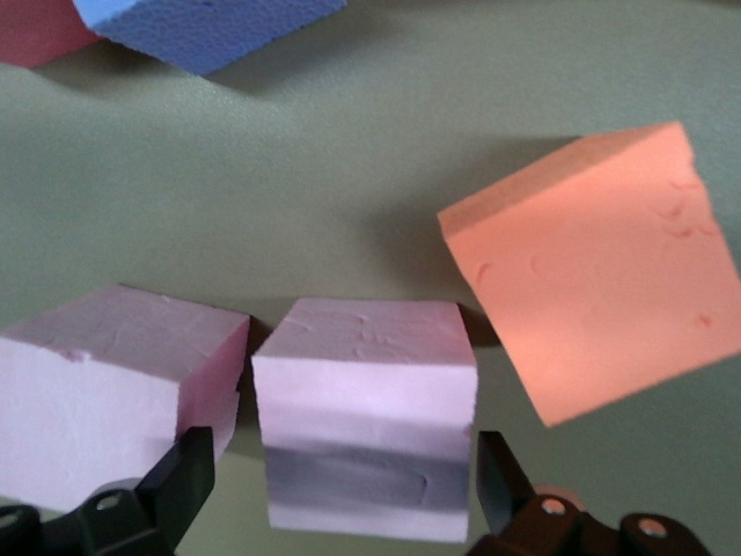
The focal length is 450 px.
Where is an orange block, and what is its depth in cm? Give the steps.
Position in the image: (593, 257)
Edge pixels: (487, 313), (716, 223)
Size in pixels = √((716 − 487)² + (313 − 223)²) = 246 px
Actual size ≈ 5.8 cm
Distance = focal length × actual size / size in pixels = 450 × 5.8 / 246 = 10.6 cm
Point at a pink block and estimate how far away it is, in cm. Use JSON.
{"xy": [366, 382], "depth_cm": 12.6}
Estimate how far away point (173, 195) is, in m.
0.178
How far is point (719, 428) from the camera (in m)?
0.182
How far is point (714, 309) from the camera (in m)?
0.112
